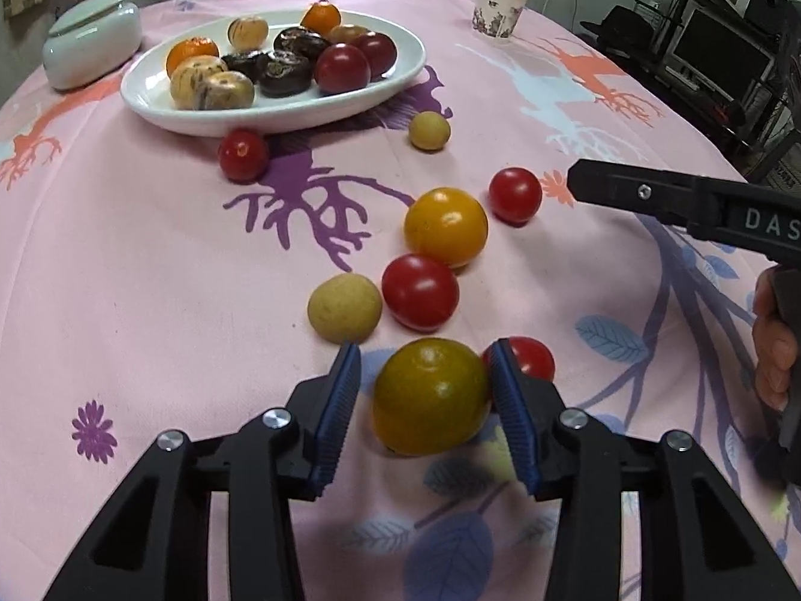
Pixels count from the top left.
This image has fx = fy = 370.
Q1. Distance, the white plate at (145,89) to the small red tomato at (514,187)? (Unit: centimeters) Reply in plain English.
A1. I get 28.6 cm.

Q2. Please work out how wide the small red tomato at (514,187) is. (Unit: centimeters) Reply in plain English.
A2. Somewhere near 3.0 cm.

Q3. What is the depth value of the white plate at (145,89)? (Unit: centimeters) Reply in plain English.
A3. Close to 20.8 cm.

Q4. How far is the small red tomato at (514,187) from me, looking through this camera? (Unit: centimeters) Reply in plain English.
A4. I'd estimate 19.0 cm.

